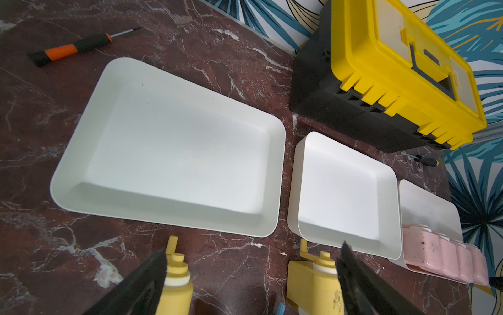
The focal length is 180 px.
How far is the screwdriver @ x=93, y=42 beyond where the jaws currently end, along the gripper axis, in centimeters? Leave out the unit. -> 22.9
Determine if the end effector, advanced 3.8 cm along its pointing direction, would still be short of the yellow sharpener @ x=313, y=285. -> Yes.
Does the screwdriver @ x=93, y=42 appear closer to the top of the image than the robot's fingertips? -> Yes.
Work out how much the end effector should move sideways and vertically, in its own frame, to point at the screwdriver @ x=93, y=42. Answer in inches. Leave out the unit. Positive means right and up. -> [-8.8, 4.4]
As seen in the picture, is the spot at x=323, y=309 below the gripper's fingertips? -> Yes.
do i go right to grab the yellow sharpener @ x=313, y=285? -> Yes.
